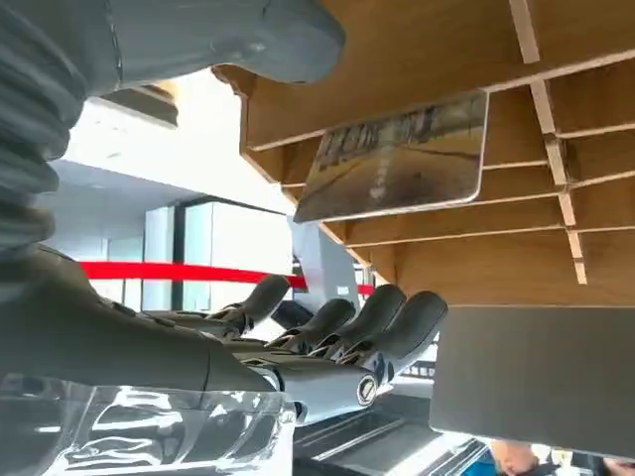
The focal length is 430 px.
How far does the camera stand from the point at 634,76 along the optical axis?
115mm

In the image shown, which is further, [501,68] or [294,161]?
[294,161]

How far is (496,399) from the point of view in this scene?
0.281 metres

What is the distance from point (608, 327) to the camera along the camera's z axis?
25.9cm

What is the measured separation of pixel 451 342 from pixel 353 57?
0.233 meters

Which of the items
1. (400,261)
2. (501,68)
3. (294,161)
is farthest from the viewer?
(400,261)

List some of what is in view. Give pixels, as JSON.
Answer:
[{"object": "card", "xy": [392, 158]}]

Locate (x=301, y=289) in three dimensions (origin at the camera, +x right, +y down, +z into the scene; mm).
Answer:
(-55, 183, 1543)

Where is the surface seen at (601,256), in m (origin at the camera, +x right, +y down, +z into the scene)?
(0.136, 0.009, 0.196)

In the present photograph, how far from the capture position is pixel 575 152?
0.138 meters

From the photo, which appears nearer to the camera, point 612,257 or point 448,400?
point 612,257

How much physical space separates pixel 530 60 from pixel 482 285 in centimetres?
14.0

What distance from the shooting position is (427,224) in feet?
0.632

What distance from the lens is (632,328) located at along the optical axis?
0.826 feet

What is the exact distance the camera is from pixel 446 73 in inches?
4.75

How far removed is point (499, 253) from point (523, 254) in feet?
0.039

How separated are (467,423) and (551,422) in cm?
5.3

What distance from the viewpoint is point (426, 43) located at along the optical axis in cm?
12.6
